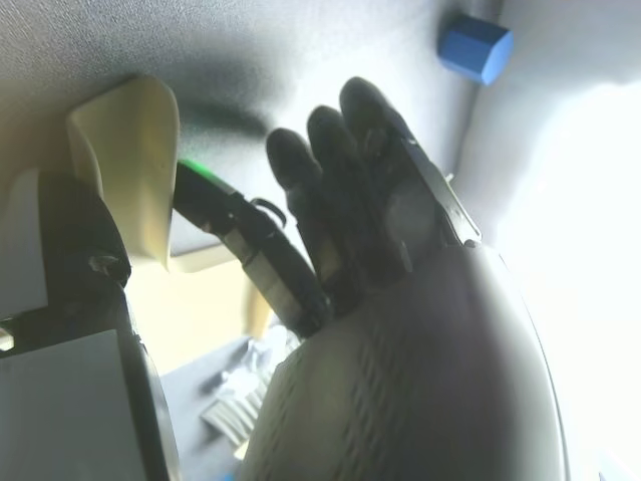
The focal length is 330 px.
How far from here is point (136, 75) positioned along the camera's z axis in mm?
121

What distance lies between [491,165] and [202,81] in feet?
0.961

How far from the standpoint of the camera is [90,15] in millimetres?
104

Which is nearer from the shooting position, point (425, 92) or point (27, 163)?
point (27, 163)

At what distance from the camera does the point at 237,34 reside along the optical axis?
0.136 m

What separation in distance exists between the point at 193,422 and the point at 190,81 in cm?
27.6

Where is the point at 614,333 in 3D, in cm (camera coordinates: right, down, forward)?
(32.7, 10.3, 33.7)

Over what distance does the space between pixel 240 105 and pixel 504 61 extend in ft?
0.594

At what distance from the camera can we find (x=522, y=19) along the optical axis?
0.233m

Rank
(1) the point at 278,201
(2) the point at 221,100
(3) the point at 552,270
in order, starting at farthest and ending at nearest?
(3) the point at 552,270, (1) the point at 278,201, (2) the point at 221,100

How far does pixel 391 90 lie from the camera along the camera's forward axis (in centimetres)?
21.6

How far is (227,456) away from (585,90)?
0.513m

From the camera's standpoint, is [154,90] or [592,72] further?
[592,72]

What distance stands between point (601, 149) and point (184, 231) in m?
0.299

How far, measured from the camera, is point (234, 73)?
0.144 meters

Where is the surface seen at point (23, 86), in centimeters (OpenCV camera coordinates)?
(-8.7, -4.5, 10.3)

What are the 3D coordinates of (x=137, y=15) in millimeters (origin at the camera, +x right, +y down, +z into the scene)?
(-58, -72, 112)

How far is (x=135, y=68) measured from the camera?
0.392ft

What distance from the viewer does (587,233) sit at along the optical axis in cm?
29.5

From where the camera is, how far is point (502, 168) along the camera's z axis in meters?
0.322

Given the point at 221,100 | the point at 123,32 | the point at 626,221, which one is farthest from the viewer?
the point at 626,221

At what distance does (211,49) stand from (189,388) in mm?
228

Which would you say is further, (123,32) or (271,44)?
(271,44)
